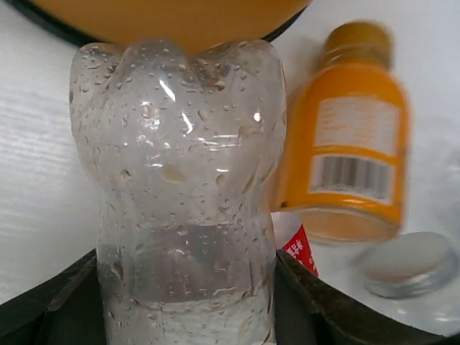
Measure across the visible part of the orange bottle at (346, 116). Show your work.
Real size ≈ 12.0 cm
Edge pixels: (336, 241), (354, 22)
Apparent size = √((354 − 336)² + (241 − 22)²) = 220 px
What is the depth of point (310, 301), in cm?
9.2
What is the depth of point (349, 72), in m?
0.197
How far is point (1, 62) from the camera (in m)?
0.187
